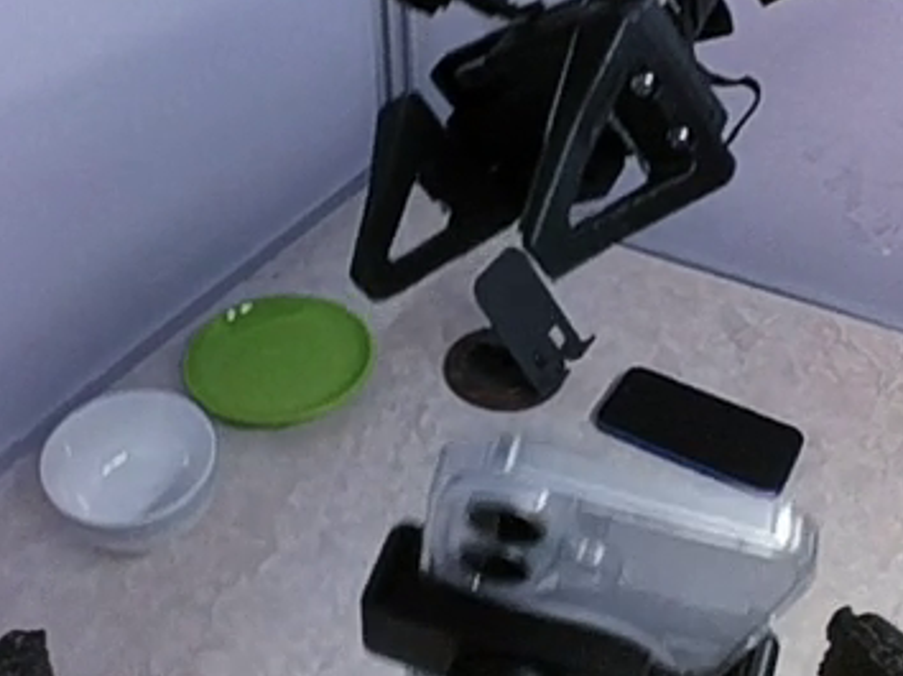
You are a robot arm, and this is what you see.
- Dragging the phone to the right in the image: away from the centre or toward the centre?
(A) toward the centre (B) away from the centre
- (B) away from the centre
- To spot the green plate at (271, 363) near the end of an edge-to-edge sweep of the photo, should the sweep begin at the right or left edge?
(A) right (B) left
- (A) right
